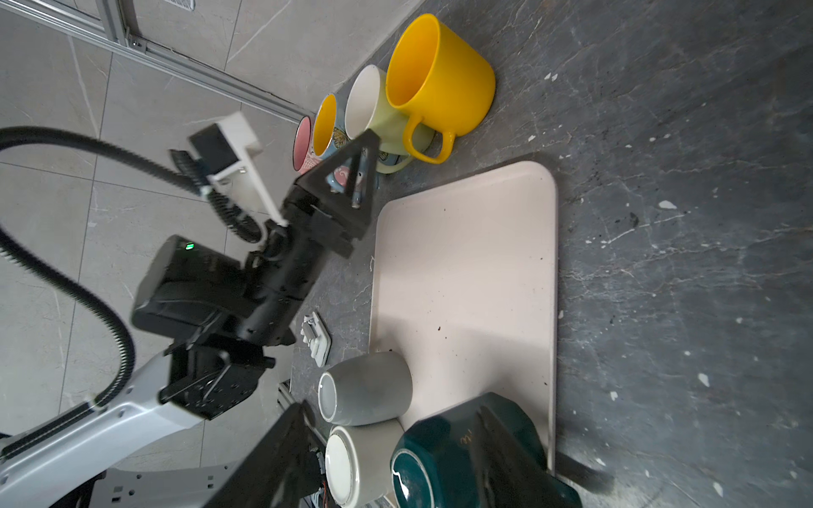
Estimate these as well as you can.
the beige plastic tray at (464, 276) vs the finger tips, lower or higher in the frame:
higher
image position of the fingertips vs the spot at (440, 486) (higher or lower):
higher
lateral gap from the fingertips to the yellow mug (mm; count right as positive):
54
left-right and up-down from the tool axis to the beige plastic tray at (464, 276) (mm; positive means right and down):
(89, 79)
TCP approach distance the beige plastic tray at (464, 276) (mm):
216
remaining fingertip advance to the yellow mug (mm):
247
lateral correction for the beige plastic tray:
right
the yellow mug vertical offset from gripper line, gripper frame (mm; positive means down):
-103
